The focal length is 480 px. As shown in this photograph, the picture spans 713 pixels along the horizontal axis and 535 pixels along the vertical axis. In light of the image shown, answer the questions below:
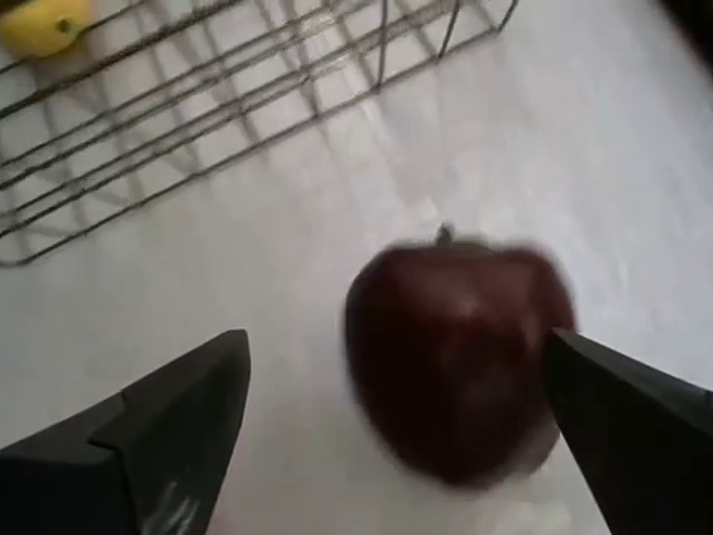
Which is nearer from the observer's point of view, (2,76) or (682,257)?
(682,257)

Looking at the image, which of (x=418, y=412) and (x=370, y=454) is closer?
(x=418, y=412)

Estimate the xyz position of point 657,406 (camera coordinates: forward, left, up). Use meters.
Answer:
(0.071, -0.045, -0.021)

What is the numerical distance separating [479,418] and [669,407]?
6.1 centimetres

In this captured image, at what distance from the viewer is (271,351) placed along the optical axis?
0.193 m

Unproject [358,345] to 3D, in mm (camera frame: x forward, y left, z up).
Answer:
(144, -1, -23)

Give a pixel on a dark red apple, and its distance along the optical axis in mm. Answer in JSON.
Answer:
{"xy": [456, 357], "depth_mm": 126}

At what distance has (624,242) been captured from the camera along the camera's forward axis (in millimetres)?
191

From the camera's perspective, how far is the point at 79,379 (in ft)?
0.650

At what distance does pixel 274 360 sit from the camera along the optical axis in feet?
0.632

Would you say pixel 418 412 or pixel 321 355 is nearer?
pixel 418 412

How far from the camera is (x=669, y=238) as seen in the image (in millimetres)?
190

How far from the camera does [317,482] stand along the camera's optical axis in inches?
7.07

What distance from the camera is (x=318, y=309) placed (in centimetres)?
19.6

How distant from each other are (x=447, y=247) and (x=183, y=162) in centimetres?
13.6

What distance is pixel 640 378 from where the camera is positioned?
7.9 cm

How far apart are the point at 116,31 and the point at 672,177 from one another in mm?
267

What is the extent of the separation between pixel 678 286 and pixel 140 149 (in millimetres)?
236
